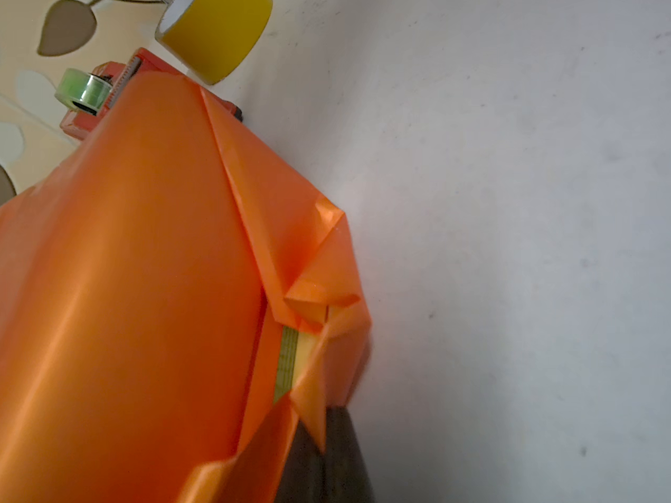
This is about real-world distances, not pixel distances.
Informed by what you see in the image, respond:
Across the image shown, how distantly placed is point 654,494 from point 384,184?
102 mm

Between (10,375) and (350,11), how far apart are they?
0.217m

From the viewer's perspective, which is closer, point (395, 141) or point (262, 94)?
point (395, 141)

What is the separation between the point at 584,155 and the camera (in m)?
0.096

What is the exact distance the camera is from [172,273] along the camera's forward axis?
3.21 inches

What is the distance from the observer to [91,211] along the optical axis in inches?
3.04

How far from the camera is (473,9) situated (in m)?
0.141

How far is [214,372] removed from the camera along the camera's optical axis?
80mm

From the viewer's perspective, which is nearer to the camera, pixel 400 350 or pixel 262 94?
pixel 400 350

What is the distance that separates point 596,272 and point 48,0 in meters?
0.701

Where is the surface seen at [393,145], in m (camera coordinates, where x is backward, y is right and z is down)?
(-0.141, 0.023, -0.040)

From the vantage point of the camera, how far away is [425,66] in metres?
0.146

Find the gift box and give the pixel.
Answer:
[285,363]

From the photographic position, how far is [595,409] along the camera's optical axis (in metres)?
0.078

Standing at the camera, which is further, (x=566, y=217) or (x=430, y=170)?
(x=430, y=170)

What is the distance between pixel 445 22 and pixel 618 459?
0.151m

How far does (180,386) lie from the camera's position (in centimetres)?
7.5

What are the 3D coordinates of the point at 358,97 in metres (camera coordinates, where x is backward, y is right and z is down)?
(-0.166, 0.011, -0.069)
